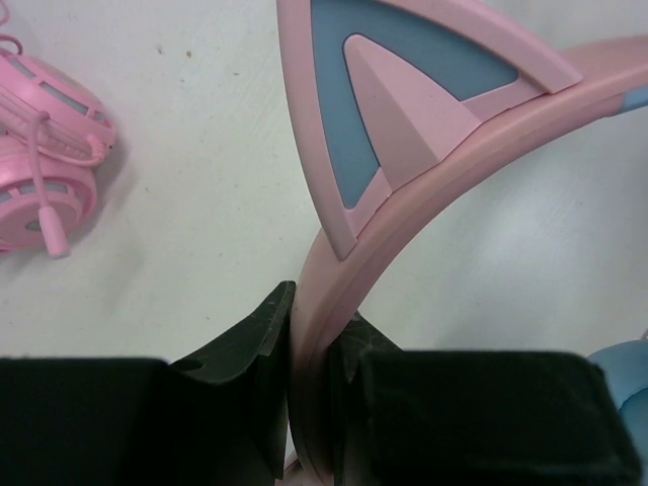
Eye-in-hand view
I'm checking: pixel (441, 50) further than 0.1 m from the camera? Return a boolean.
false

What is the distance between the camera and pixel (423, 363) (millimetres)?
33 mm

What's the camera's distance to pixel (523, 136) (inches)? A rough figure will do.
3 in

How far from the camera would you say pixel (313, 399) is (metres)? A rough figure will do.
0.10 m

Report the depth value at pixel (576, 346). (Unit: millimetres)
359 mm

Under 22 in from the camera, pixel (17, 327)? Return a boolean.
true

